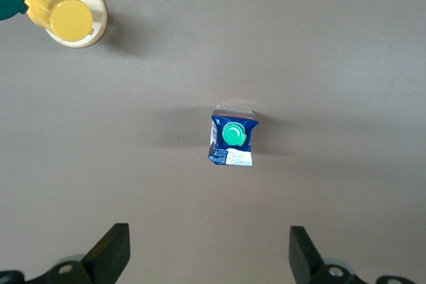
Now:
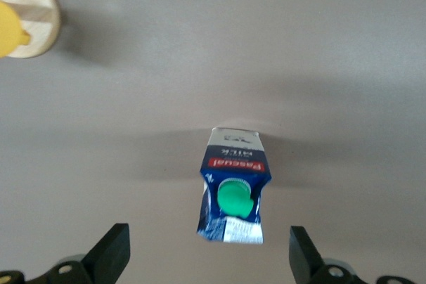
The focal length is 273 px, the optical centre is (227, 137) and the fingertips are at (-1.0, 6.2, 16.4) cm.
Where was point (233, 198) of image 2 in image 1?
[233, 133]
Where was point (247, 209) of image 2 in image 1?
[242, 140]
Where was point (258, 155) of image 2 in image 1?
[250, 115]
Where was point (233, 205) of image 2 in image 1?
[232, 138]
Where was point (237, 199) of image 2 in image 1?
[235, 135]
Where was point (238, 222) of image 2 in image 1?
[236, 152]
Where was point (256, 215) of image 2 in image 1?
[248, 146]
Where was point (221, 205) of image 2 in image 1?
[224, 138]
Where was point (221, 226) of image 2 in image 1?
[224, 154]
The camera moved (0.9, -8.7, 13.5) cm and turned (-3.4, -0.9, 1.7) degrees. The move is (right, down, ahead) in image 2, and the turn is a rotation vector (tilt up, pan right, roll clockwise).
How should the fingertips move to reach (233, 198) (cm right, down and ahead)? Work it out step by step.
Match in image 1: (233, 133)
Lens distortion: small
Corrected for the turn = (233, 133) rotated by (3.4, 0.9, -1.7) degrees = (237, 117)
Parallax in y = 117 - 198 = -81 px
Pixels from centre = 117 - 137 = -20 px
Depth = (focal length * move down - pixels from centre * move ahead) / parallax = (273 * (-8.7) - (-20) * 13.5) / (-81) = (-2375.1 - (-270)) / (-81) = -2105.1 / (-81) = 26.0 cm
Right of the camera = (x - centre x) * depth / focal length = (233 - 227) * 26.0 / 273 = 0.6 cm
Down from the camera = (y - centre y) * depth / focal length = (198 - 137) * 26.0 / 273 = 5.8 cm
Offset = (right, down, depth) - fingertips = (0.6, 5.8, 26.0) - (-1.0, 6.2, 16.4) = (1.6, -0.4, 9.6) cm
Is that point where the fingertips would close? no
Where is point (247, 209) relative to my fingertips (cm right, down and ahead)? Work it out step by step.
Match in image 1: (242, 140)
Lens distortion: small
Corrected for the turn = (242, 140) rotated by (3.4, 0.9, -1.7) degrees = (246, 123)
Parallax in y = 123 - 209 = -86 px
Pixels from centre = 123 - 137 = -14 px
Depth = (focal length * move down - pixels from centre * move ahead) / parallax = (273 * (-8.7) - (-14) * 13.5) / (-86) = (-2375.1 - (-189)) / (-86) = -2186.1 / (-86) = 25.4 cm
Right of the camera = (x - centre x) * depth / focal length = (247 - 227) * 25.4 / 273 = 1.9 cm
Down from the camera = (y - centre y) * depth / focal length = (209 - 137) * 25.4 / 273 = 6.7 cm
Offset = (right, down, depth) - fingertips = (1.9, 6.7, 25.4) - (-1.0, 6.2, 16.4) = (2.9, 0.5, 9.0) cm
Is that point where the fingertips would close? no
